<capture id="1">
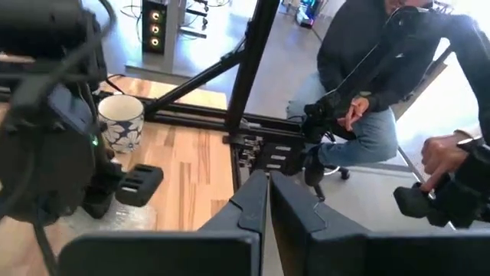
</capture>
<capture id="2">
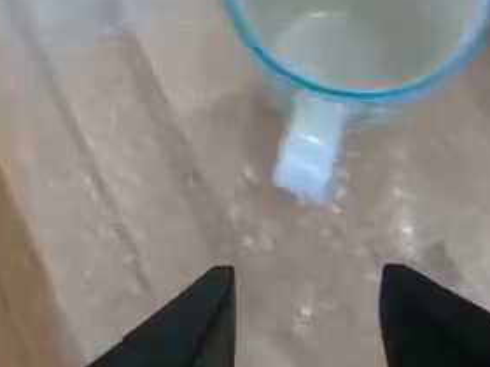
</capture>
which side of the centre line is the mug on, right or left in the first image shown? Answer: left
